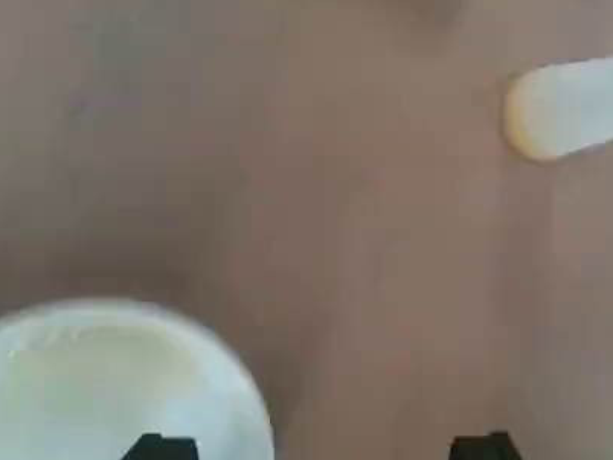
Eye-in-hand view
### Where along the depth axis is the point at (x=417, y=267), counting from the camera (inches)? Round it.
Around 15 in

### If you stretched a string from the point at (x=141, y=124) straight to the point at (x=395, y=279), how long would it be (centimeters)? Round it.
Around 18 cm

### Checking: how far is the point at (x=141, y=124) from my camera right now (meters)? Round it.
Around 0.32 m

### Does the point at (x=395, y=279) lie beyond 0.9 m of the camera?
No

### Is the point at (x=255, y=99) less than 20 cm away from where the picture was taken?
No

